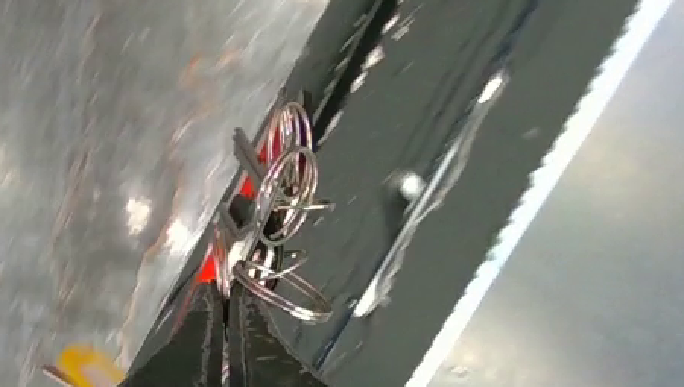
Operator: Please report the distance between the lens and point (148,188). Round it. Spell it out.
Robot: Twenty-eight centimetres.
Operator: Q: distance between point (549,348) and point (148,188)? Round it. Spell it out.
Robot: Twenty-five centimetres.
Operator: Depth order question: does point (386,225) come after point (549,348) going away from the camera?
Robot: No.
Operator: hey which is further back, point (649,196) or point (277,78)
Robot: Point (649,196).
Operator: Does point (589,163) sit beyond the 20 centimetres mark from the camera?
Robot: Yes.
Operator: I'd like the distance from the camera to point (154,158). Round it. Spell it out.
Robot: Twenty-seven centimetres.
